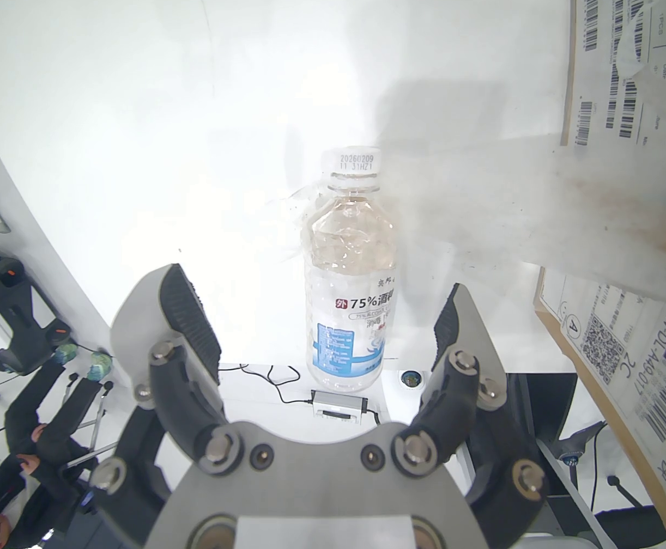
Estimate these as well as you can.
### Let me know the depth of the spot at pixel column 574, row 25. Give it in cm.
I'd estimate 12.1 cm.

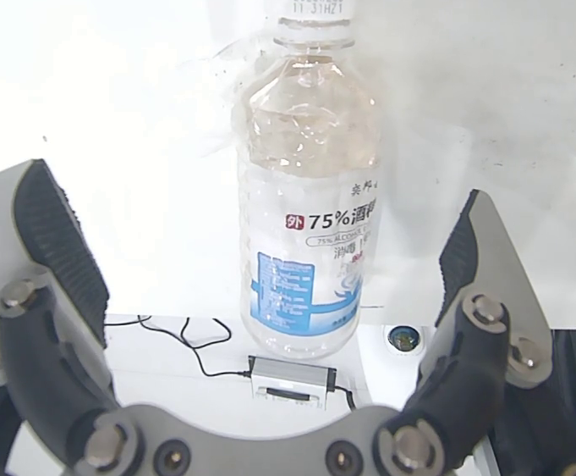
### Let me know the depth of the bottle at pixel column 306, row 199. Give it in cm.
I'd estimate 16.4 cm.

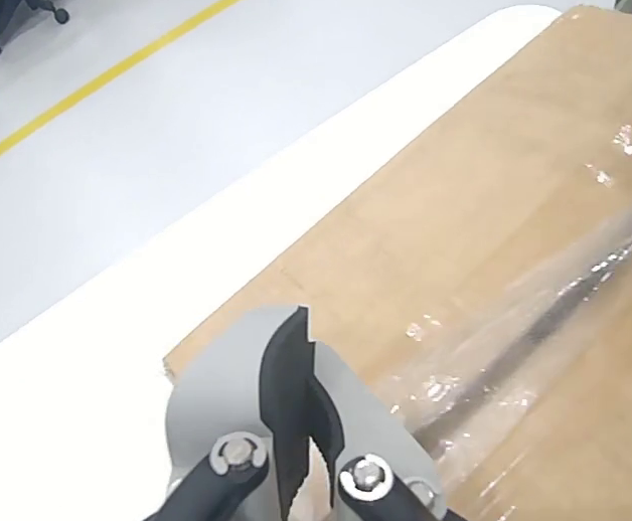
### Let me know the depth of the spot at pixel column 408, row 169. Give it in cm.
I'd estimate 26.2 cm.

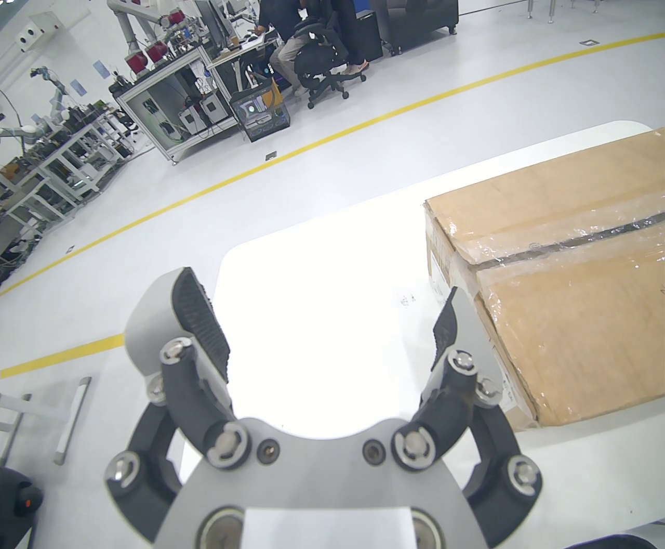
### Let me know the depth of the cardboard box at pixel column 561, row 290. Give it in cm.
I'd estimate 19.4 cm.

